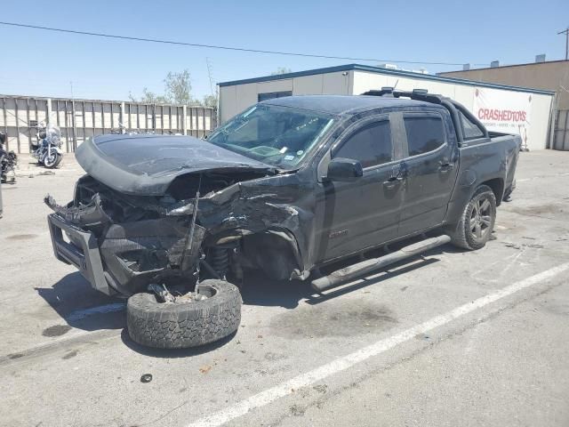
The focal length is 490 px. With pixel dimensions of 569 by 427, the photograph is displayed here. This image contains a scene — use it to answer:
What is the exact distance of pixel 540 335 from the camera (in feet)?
13.8

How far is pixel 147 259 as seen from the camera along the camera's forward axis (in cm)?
378

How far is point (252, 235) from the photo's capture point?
4.39 meters

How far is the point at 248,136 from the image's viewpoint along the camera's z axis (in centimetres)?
516

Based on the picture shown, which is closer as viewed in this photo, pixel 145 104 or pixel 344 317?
pixel 344 317

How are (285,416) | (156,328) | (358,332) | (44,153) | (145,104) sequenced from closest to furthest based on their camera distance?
(285,416), (156,328), (358,332), (44,153), (145,104)

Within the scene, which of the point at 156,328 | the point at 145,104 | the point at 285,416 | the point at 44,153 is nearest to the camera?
the point at 285,416

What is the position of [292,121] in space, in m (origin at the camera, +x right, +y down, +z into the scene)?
(0.09, -0.94, 4.98)

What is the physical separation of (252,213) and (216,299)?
0.75 metres

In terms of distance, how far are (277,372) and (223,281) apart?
962mm

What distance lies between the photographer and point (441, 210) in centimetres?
580

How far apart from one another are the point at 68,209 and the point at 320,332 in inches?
94.9

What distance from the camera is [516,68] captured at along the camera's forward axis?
119 feet

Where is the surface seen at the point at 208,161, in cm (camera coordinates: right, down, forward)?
(-60, -41, 388)

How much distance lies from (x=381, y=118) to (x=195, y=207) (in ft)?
7.67

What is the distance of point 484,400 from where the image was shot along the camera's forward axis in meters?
3.21

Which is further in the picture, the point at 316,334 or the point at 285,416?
the point at 316,334

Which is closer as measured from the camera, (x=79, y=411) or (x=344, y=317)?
(x=79, y=411)

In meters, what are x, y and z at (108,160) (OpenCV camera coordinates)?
(-1.49, -0.45, 4.12)

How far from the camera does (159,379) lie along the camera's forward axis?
11.1 feet

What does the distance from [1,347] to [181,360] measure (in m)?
1.44

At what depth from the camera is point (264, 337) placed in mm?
4078

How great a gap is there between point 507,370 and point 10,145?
71.0 ft
